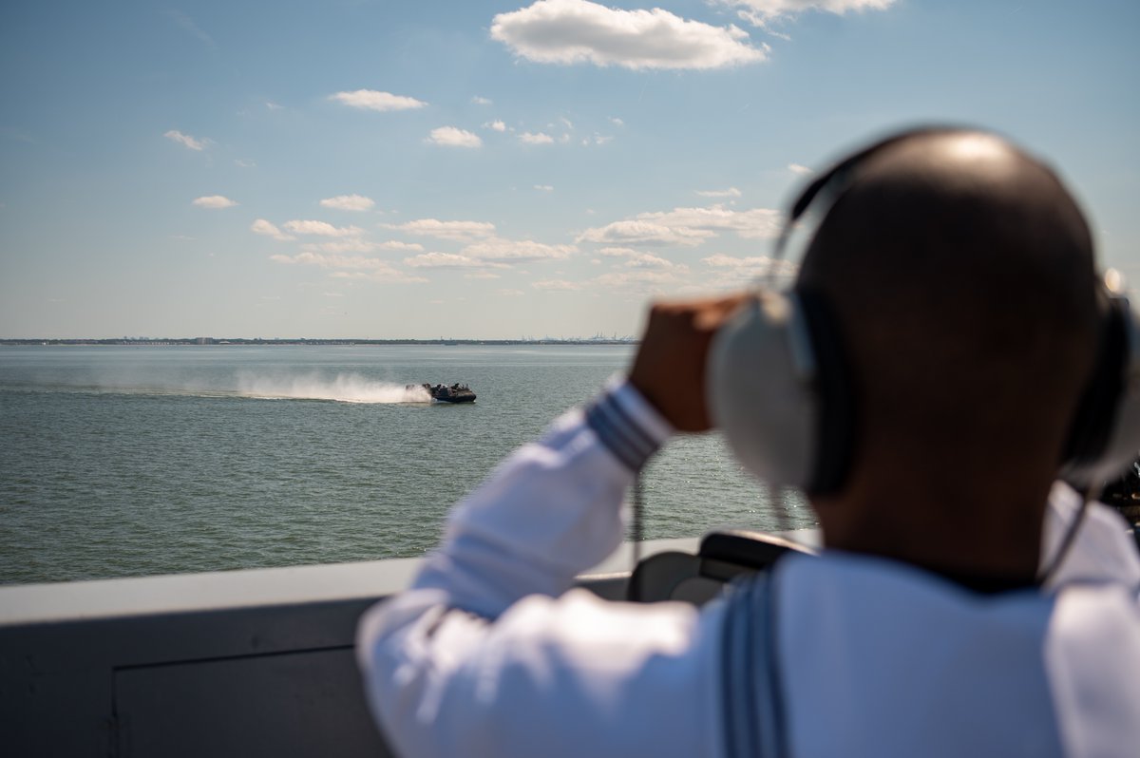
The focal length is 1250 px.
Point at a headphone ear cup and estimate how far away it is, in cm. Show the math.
Location: (768, 389)
Endpoints: (756, 296), (781, 485)
Apparent size = sqrt((781 - 756)**2 + (485 - 296)**2) = 191 px
Real size ~ 11.2 cm
Depth = focal length * real size / apparent size = 1250 * 11.2 / 191 = 73.3 cm
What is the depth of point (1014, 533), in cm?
71.5
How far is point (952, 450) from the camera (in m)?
0.695
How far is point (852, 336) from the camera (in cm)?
71.4
